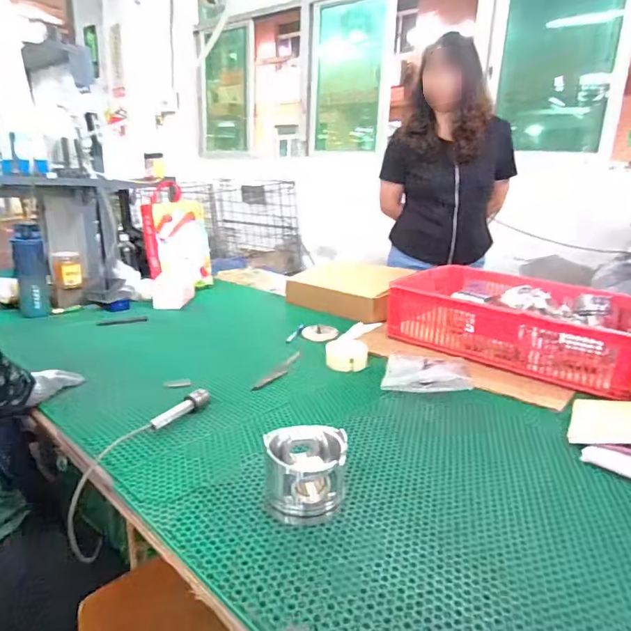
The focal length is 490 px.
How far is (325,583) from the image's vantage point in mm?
560

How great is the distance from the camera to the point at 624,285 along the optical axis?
2.274 m

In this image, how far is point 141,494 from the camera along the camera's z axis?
0.693 m

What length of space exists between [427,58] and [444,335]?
91.3 cm

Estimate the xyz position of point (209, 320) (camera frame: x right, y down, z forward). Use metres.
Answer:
(-0.328, 0.016, 1.511)

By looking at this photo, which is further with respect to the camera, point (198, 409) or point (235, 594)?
point (198, 409)

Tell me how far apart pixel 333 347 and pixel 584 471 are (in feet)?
1.931

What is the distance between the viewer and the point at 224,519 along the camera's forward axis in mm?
656

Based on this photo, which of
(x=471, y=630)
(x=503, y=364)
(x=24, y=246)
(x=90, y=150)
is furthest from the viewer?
(x=90, y=150)

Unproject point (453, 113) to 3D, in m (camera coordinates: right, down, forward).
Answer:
(0.441, -0.647, 1.569)

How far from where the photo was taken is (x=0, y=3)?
1.367 metres

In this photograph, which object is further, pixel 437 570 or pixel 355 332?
pixel 355 332

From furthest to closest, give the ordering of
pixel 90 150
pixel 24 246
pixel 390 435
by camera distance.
pixel 90 150 → pixel 24 246 → pixel 390 435

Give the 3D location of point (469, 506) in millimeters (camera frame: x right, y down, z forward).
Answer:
(218, 272, 696)

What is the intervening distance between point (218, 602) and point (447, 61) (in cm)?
155.3

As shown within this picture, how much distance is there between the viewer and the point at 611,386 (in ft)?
3.355

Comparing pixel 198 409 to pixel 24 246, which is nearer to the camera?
pixel 198 409

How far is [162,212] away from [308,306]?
59.3cm

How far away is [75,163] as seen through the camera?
4.879ft

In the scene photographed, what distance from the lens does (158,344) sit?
1328 mm

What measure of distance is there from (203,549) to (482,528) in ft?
1.196

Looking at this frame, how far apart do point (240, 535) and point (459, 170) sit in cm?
139.1

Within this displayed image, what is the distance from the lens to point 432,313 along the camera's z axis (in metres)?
1.249
